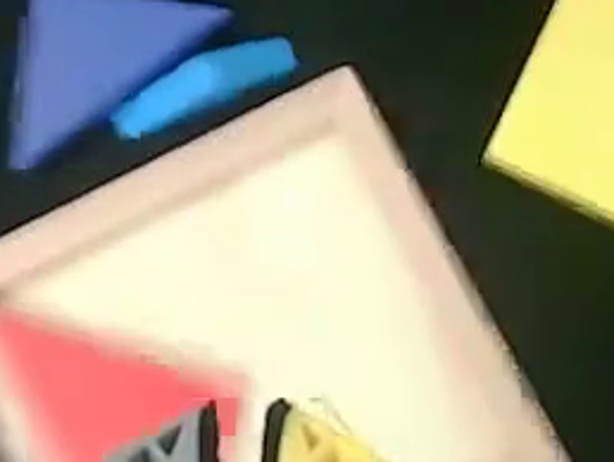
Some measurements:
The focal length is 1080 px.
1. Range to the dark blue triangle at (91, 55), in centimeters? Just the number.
26.5
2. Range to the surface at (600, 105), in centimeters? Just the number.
27.9
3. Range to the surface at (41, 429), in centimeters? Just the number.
26.9
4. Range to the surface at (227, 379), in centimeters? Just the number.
27.2
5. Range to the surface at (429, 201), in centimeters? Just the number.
27.7
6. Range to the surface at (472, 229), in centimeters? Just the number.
27.7
